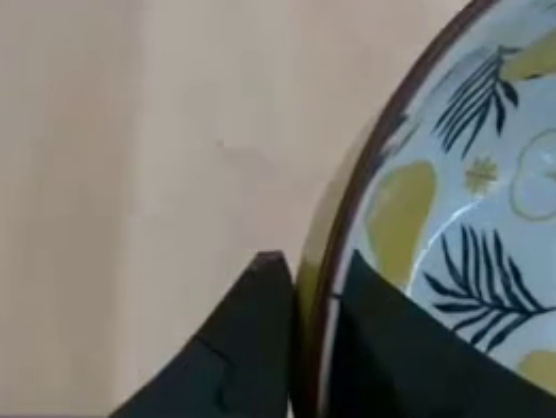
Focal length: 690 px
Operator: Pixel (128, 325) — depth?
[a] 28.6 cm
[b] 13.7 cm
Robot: [a]
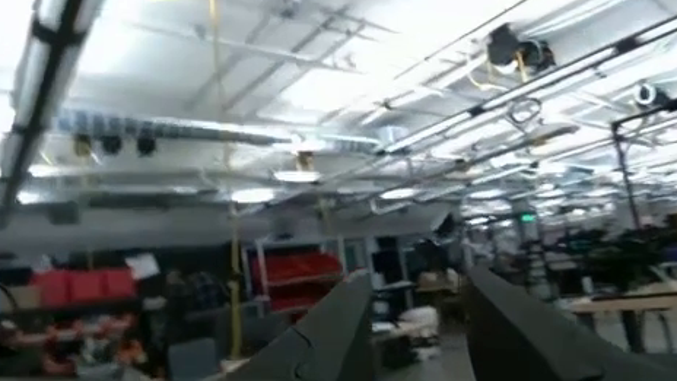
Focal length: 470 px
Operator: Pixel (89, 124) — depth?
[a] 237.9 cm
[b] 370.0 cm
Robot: [b]
